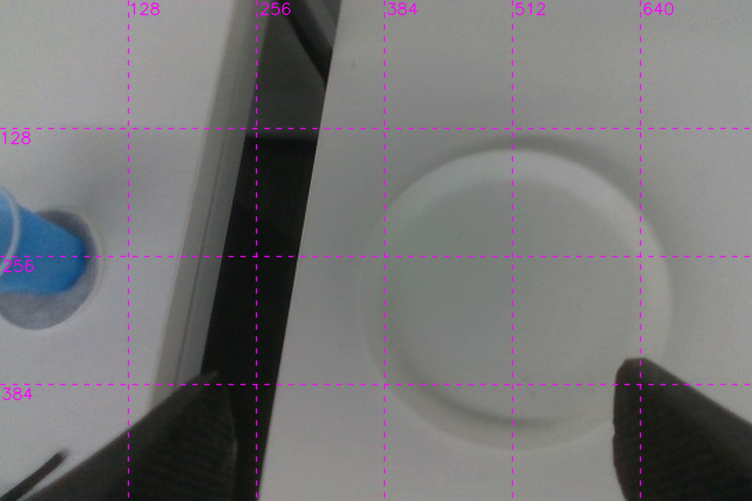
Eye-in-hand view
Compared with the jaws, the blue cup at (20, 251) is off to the left.
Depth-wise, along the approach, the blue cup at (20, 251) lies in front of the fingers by 260mm.
